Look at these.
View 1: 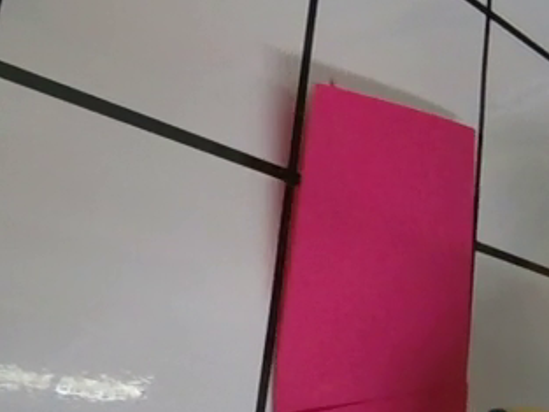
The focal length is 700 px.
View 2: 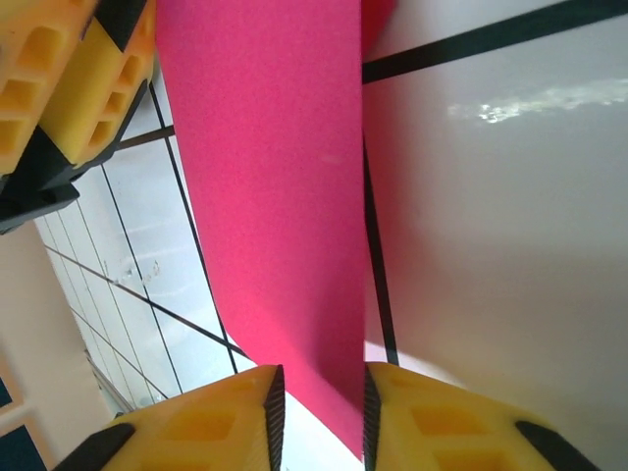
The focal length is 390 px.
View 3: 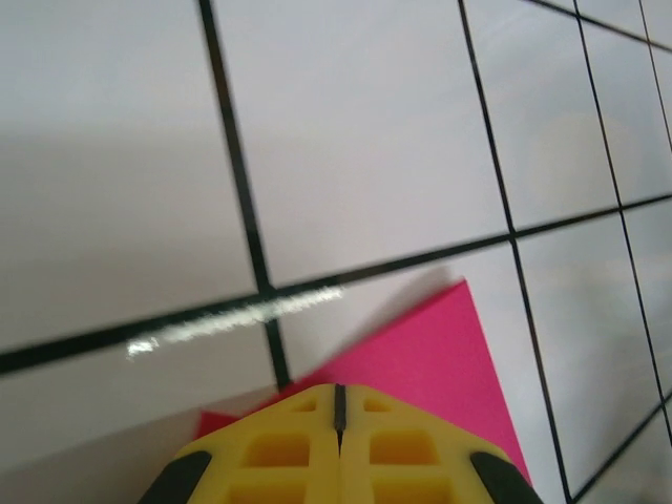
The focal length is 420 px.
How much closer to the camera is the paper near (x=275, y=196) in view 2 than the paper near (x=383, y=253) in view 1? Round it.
13 cm.
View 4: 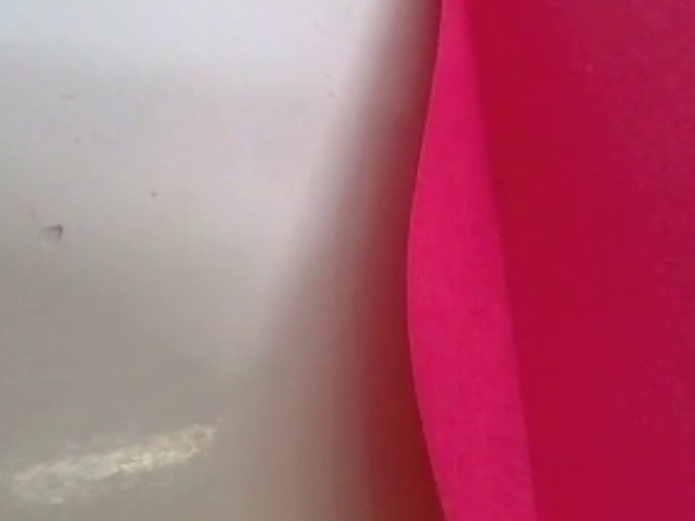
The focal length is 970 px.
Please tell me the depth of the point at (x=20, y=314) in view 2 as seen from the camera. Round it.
About 57 cm.
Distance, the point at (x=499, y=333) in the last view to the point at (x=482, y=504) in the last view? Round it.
About 2 cm.
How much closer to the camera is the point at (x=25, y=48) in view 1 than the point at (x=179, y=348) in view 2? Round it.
9 cm.
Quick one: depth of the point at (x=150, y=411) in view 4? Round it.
About 9 cm.
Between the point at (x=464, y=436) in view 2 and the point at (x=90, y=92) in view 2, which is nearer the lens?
The point at (x=464, y=436) in view 2.
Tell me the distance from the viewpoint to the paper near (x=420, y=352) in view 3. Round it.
About 12 cm.
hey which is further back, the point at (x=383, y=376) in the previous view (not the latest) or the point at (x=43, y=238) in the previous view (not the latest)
The point at (x=383, y=376) in the previous view (not the latest).
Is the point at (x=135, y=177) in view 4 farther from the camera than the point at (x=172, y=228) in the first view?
No.
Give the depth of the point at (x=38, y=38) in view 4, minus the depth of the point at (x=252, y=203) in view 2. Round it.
-3 cm.
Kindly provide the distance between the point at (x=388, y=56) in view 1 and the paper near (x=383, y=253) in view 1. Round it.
About 7 cm.
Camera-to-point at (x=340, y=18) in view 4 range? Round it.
About 11 cm.
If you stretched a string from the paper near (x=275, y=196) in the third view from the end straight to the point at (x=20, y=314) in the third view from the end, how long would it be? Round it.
About 64 cm.
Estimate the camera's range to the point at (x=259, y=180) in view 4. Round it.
About 10 cm.
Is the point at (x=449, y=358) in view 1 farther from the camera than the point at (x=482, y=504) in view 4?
Yes.
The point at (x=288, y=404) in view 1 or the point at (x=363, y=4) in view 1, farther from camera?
The point at (x=363, y=4) in view 1.
